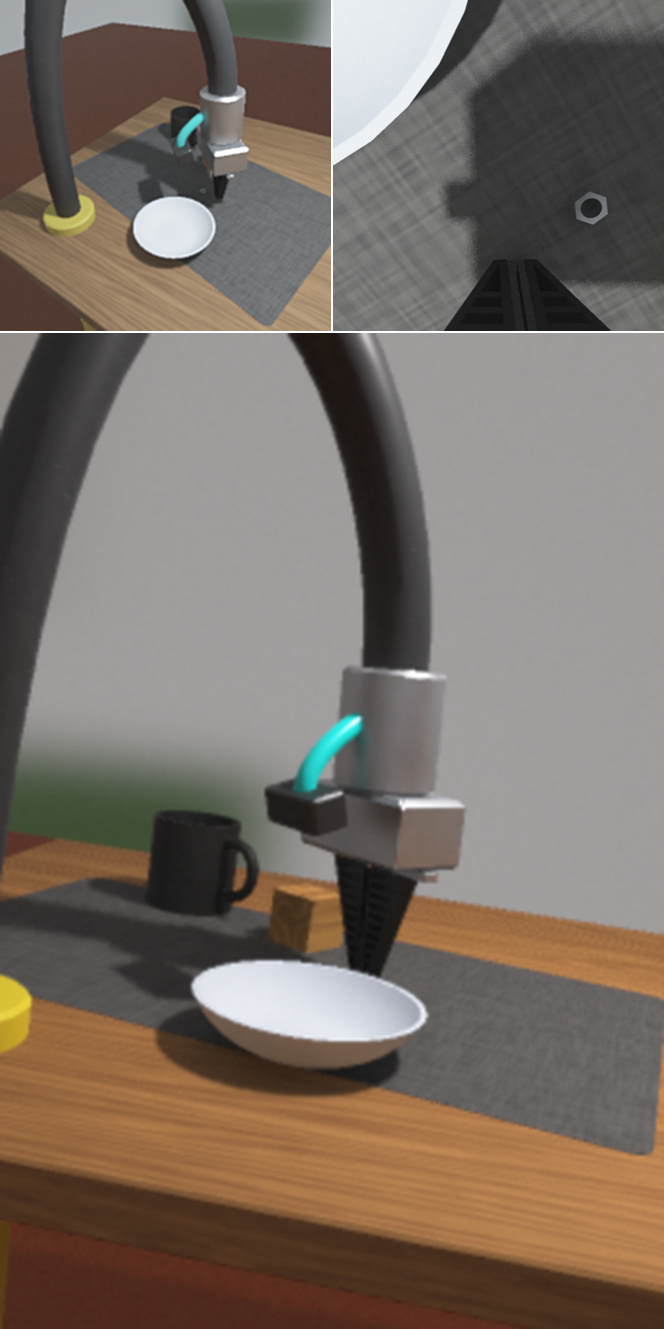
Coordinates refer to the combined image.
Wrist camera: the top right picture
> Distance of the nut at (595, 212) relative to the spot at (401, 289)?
0.070 m
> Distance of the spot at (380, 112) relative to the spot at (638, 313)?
0.111 m
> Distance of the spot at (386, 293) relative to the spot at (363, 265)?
0.013 m
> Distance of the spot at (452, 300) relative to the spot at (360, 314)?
0.033 m
